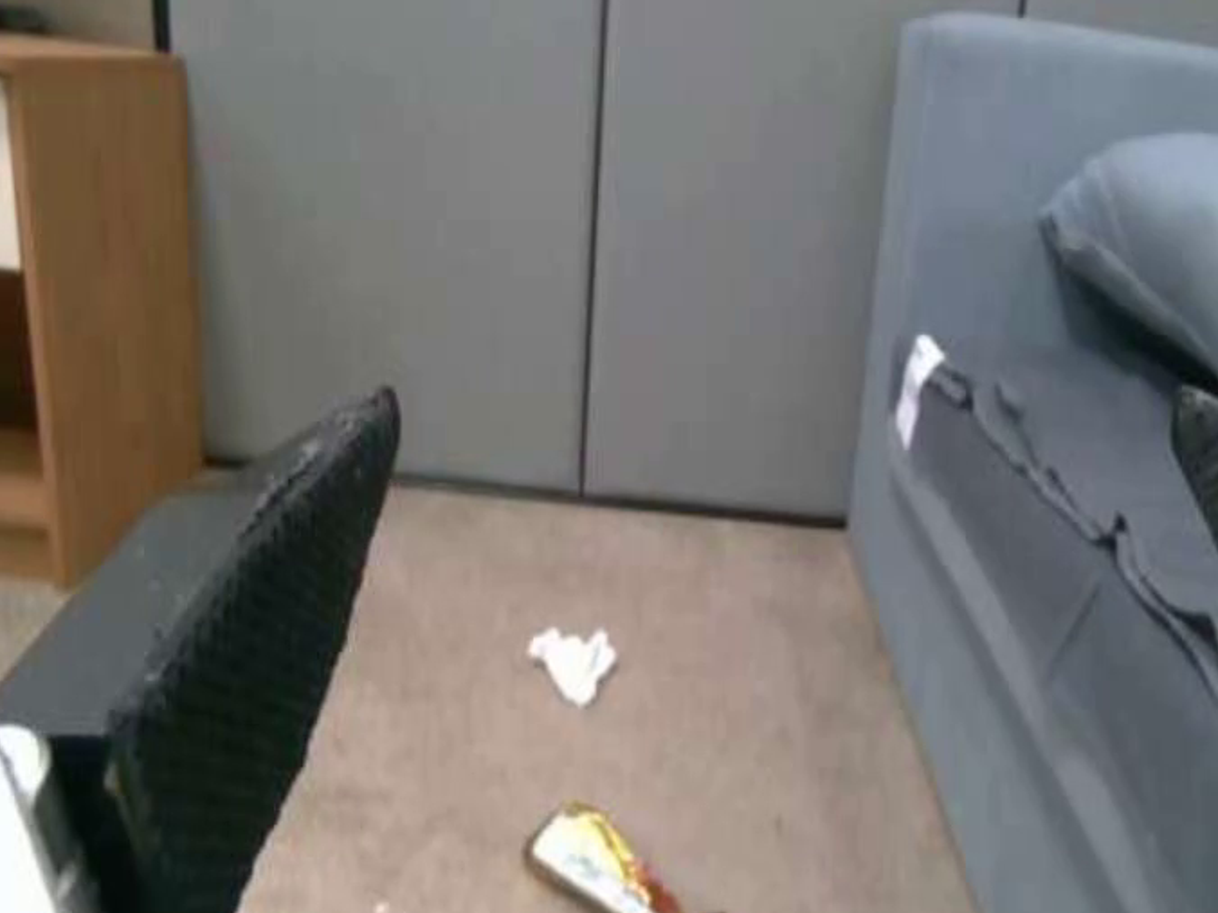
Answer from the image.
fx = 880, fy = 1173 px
Query: The white tissue at [575, 659] width, in centimeters? Leave out the unit.
Result: 8.7
Query: depth of the white tissue at [575, 659]
Use centimeters. Leave out the unit.
Result: 100.2
